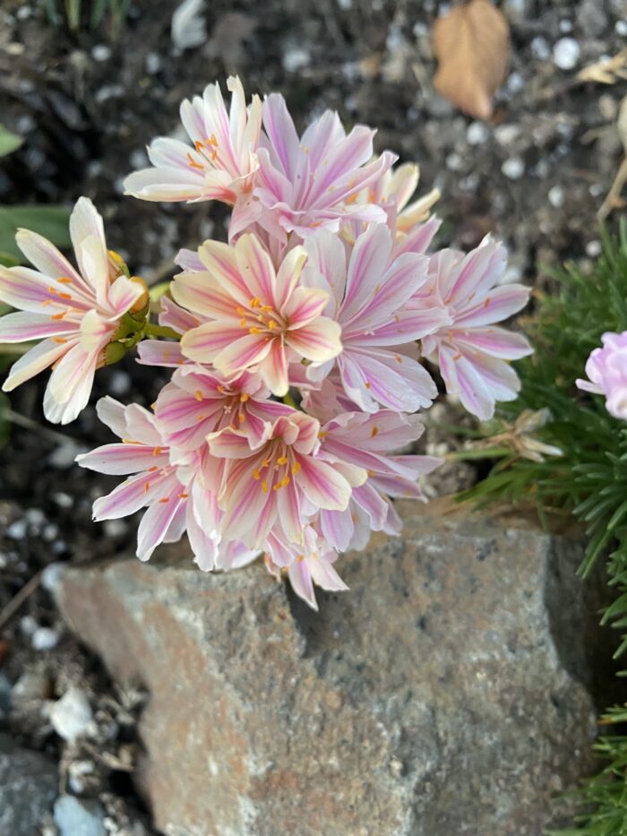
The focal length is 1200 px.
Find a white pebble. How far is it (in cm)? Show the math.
Position in the image: (71, 714)
Endpoints: (65, 739), (76, 688)
Size in the image = √((76 − 65)² + (739 − 688)²) = 52 px
True size ≈ 1.3 cm
Distance from the camera = focal length × true size / size in the image = 1200 × 1.3 / 52 = 30.0 cm
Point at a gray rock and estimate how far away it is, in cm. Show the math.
Position in the image: (357, 685)
Endpoints: (115, 676), (590, 680)
Size in the image = √((590 − 115)² + (680 − 676)²) = 475 px
True size ≈ 10.4 cm
Distance from the camera = focal length × true size / size in the image = 1200 × 10.4 / 475 = 26.3 cm
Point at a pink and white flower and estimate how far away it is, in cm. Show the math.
Position in the image: (374, 317)
Endpoints: (358, 237), (401, 410)
Size in the image = √((401 − 358)² + (410 − 237)²) = 178 px
True size ≈ 3.1 cm
Distance from the camera = focal length × true size / size in the image = 1200 × 3.1 / 178 = 20.9 cm
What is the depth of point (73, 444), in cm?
33.4
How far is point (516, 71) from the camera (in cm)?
35.0
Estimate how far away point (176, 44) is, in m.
0.350
